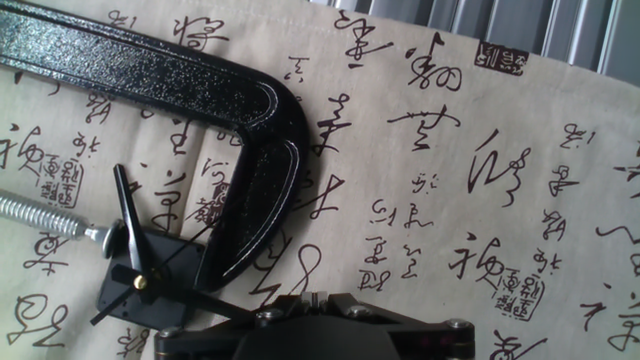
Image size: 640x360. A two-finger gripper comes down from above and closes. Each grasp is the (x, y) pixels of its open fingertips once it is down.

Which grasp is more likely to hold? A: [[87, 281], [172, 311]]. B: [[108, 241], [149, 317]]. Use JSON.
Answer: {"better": "A", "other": "blocked"}

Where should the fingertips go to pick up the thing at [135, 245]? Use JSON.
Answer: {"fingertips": [[95, 271], [167, 303]]}

